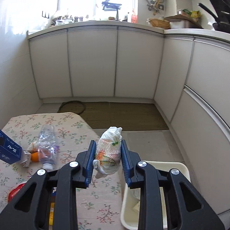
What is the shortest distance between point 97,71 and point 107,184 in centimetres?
84.4

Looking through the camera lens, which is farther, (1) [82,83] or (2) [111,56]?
(1) [82,83]

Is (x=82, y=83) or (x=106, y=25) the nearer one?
(x=106, y=25)

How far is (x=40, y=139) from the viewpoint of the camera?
306 mm

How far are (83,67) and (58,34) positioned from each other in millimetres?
383

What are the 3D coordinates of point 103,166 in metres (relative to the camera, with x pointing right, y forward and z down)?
(-0.011, 0.094, 0.049)

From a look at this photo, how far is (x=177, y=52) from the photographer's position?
581mm

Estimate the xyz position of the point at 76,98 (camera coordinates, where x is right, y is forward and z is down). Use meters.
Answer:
(-0.382, 1.040, -0.164)

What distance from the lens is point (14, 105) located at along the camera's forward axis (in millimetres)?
574

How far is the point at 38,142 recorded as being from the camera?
30.0 cm

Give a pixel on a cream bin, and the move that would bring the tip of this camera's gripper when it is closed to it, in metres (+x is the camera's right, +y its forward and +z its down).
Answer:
(166, 165), offset (0.187, 0.187, 0.132)

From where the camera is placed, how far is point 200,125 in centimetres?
44.1

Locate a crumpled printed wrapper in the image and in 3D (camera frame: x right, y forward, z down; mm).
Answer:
(108, 152), at (-5, 101, 36)

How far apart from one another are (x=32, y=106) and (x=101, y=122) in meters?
0.712

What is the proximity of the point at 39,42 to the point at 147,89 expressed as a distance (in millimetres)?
1115

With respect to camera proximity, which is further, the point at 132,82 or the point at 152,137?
the point at 132,82

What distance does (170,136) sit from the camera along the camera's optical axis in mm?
775

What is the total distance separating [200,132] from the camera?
1.442 ft

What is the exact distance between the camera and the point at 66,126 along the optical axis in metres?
0.427
